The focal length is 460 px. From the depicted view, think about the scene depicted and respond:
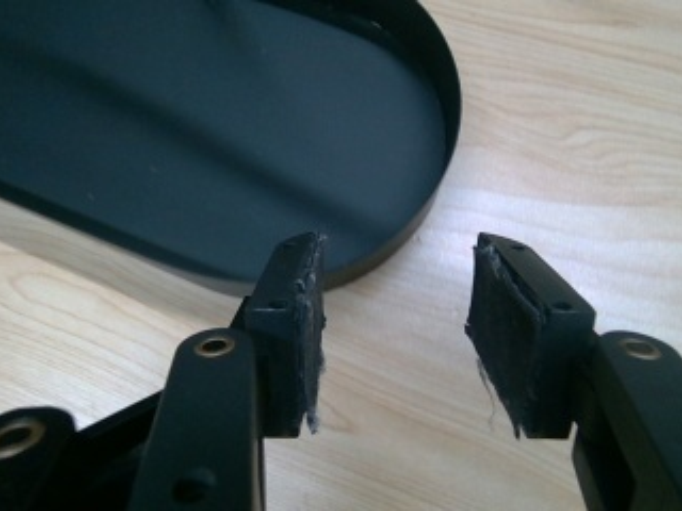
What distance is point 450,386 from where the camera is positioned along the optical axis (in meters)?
0.178

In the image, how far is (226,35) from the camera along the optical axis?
0.230 metres

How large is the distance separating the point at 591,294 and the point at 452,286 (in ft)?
0.189

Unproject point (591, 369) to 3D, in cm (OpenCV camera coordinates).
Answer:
(3.9, 1.8, 7.0)

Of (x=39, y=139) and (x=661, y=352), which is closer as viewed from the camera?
(x=661, y=352)

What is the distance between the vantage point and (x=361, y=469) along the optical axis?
170mm

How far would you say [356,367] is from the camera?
181 mm

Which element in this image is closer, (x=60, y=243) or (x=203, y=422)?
(x=203, y=422)

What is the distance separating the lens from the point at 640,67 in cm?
21.9

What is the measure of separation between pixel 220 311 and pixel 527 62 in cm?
18.5

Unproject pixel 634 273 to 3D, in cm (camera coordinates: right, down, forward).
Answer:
(12.3, 0.8, 18.8)

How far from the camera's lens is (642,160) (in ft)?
0.668

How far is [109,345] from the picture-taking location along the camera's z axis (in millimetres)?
187

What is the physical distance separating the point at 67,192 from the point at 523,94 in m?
0.212

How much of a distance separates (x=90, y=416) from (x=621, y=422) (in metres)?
0.183

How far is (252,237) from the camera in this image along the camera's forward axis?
0.198 meters

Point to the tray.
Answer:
[442,137]

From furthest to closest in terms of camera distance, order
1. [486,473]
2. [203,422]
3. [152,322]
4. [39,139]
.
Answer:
[39,139] → [152,322] → [486,473] → [203,422]
